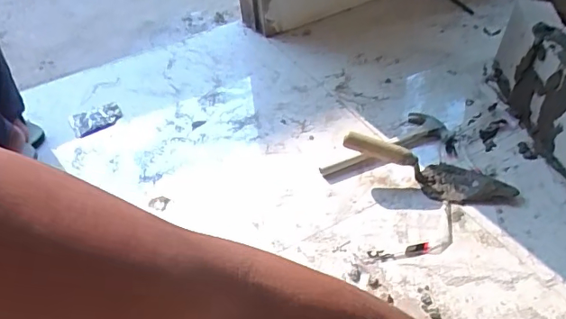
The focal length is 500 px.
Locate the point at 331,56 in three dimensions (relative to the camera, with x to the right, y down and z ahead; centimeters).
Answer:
(12.3, -26.4, 127.5)

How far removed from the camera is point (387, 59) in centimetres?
125.6

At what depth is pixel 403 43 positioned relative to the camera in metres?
1.282

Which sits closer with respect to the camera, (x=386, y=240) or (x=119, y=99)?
(x=386, y=240)

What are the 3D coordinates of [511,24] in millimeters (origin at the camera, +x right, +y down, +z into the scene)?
(514, -303, 1123)

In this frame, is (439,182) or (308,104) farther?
(308,104)

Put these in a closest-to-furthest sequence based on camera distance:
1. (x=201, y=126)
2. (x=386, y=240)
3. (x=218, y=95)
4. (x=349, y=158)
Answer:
(x=386, y=240) → (x=349, y=158) → (x=201, y=126) → (x=218, y=95)

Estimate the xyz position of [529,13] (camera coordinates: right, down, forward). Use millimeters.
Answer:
(531, -316, 1077)

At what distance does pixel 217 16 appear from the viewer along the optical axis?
5.450 feet

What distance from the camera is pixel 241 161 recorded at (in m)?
1.020

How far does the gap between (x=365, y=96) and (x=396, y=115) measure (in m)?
0.099

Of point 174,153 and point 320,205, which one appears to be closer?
point 320,205

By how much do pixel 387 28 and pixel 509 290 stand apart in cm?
83.5

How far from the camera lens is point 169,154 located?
1.055 meters

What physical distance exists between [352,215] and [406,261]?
129 millimetres

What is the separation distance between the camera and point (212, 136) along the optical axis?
108.5 centimetres

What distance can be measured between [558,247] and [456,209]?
16.7 cm

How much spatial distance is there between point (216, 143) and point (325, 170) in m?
0.252

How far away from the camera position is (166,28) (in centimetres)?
165.9

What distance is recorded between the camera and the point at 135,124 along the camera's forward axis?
1137 millimetres

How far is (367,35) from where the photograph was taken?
134.8cm

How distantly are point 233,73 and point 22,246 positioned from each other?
111.6 centimetres

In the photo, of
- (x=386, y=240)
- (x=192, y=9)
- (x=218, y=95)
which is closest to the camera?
(x=386, y=240)
